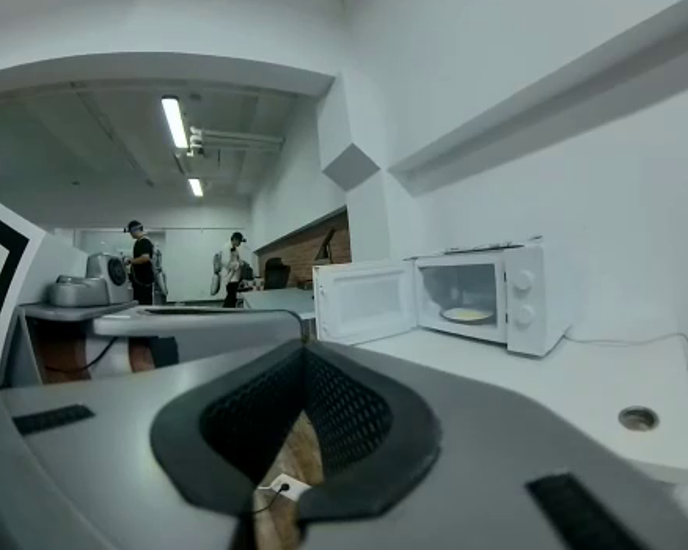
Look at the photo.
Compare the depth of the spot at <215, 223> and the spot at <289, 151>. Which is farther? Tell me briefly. The spot at <215, 223> is further.
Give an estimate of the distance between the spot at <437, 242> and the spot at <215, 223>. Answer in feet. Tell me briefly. Roughly 19.0 feet.
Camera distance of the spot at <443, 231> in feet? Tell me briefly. Roughly 3.6 feet.
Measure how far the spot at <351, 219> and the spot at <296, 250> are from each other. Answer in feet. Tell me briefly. It comes to 6.2 feet.
